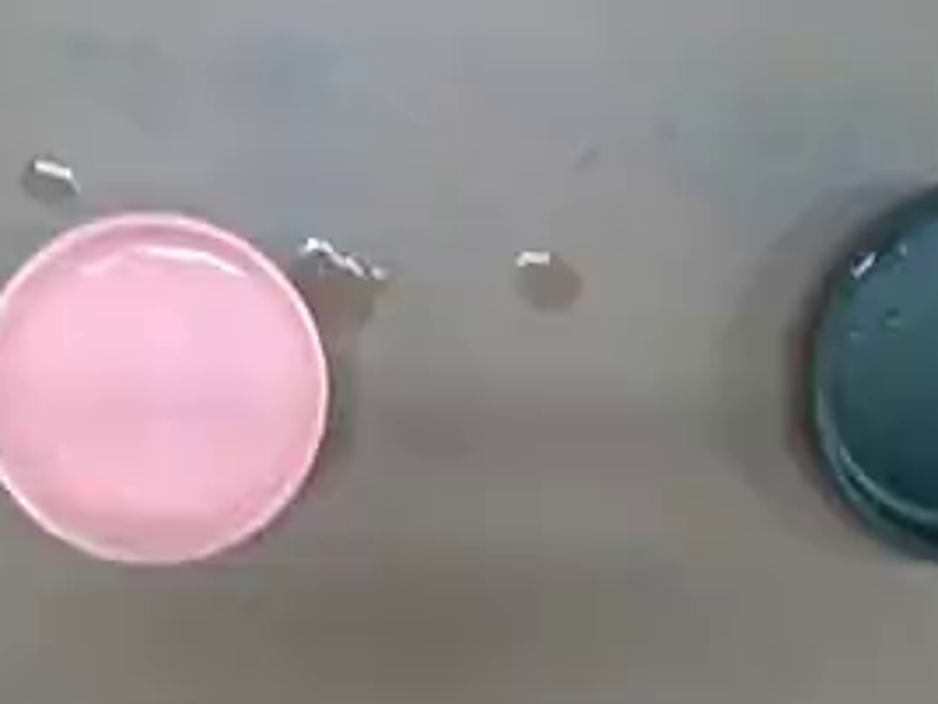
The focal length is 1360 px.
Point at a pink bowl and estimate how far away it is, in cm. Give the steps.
Position in the image: (152, 362)
Opposite edges: (152, 215), (152, 562)
Span in pixels = 562 - 215 = 347 px
True span ≈ 13.5 cm
Distance = focal length × true span / span in pixels = 1360 × 13.5 / 347 = 52.9 cm
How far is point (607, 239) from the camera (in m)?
0.57
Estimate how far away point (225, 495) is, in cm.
54.4
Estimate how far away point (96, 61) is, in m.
0.56
